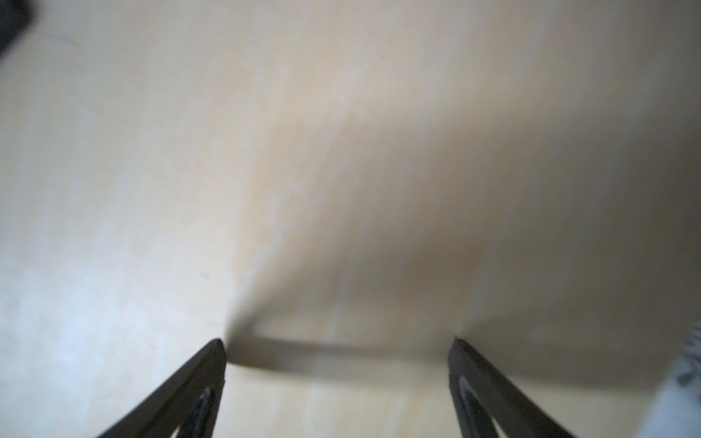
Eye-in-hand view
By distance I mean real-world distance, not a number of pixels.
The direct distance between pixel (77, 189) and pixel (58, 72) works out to 0.04 meters.
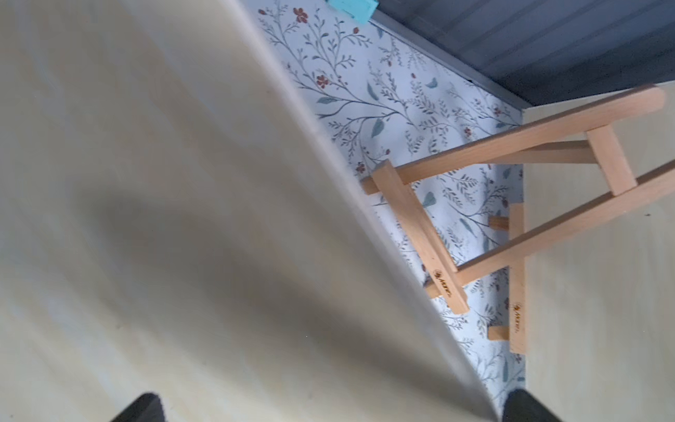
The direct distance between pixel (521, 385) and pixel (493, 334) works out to 0.10 meters.
